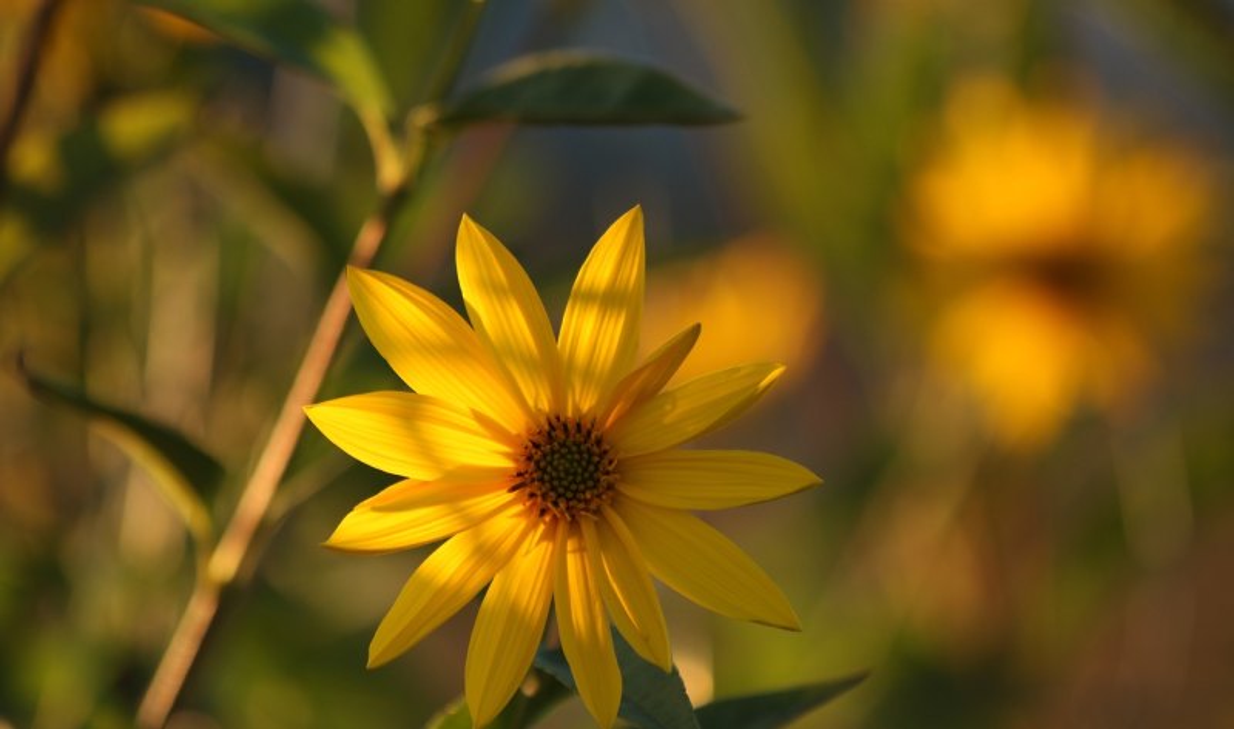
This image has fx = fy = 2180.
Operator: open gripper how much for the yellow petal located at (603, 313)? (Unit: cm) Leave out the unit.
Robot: 1.1
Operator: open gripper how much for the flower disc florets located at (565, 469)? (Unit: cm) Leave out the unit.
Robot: 1.5
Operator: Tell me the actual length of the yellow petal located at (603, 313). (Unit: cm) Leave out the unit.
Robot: 3.1
